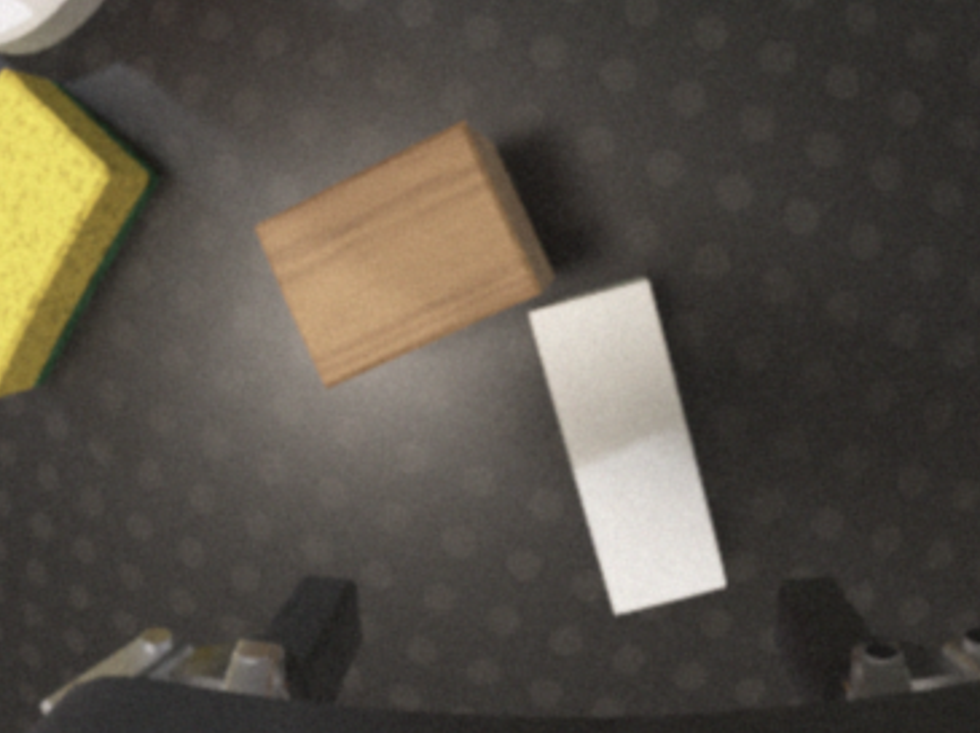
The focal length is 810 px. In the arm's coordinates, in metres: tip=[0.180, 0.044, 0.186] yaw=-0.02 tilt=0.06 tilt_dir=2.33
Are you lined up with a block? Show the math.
Block: pixel (629, 444)
Spot straight below the gripper: (582, 459)
Gap right in the image: about 0.012 m
Gap up in the image: about 0.004 m
Image right, in the arm's axes = (cos(yaw), sin(yaw)) = (cos(-0.02), sin(-0.02)) = (1.000, -0.020)
Image up, in the arm's axes = (-sin(yaw), cos(yaw)) = (0.020, 1.000)
Move = gap right * image right + gap up * image up = 0.012 * (1.000, -0.020) + 0.004 * (0.020, 1.000) = (0.012, 0.004) m
Goal = tip + move = (0.180, 0.044) + (0.012, 0.004) = (0.192, 0.048) m
Distance to move = sqrt(0.012^2 + 0.004^2) = 0.013 m
Lined up (within 0.02 m)? 0.013 < 0.02, so yes
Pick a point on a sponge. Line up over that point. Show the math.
Sponge: pixel (22, 232)
Spot straight below the gripper: (582, 459)
Gap right in the image: about -0.166 m
Gap up in the image: about 0.061 m
Image right, in the arm's axes = (cos(yaw), sin(yaw)) = (cos(-0.02), sin(-0.02)) = (1.000, -0.020)
Image up, in the arm's axes = (-sin(yaw), cos(yaw)) = (0.020, 1.000)
Move = gap right * image right + gap up * image up = -0.166 * (1.000, -0.020) + 0.061 * (0.020, 1.000) = (-0.165, 0.064) m
Goal = tip + move = (0.180, 0.044) + (-0.165, 0.064) = (0.015, 0.108) m
Distance to move = sqrt((-0.165)^2 + 0.064^2) = 0.177 m
Lined up before moving (within 0.02 m)? 0.177 >= 0.02, so no
